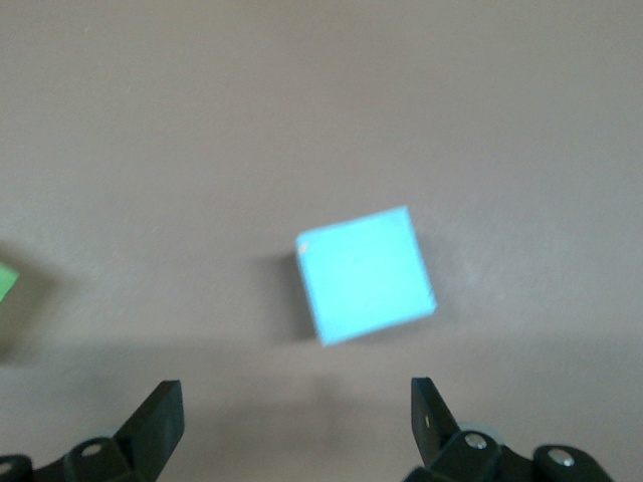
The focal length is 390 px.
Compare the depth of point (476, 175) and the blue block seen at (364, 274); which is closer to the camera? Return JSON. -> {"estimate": "blue block seen at (364, 274)"}
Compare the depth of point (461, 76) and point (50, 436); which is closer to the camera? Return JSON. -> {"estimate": "point (50, 436)"}
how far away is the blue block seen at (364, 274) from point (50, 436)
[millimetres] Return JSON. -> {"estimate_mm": 214}
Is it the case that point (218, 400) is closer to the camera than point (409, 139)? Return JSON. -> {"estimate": true}
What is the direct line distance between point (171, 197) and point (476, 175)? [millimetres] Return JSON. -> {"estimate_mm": 214}
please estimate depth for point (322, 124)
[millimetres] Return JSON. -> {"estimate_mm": 277}
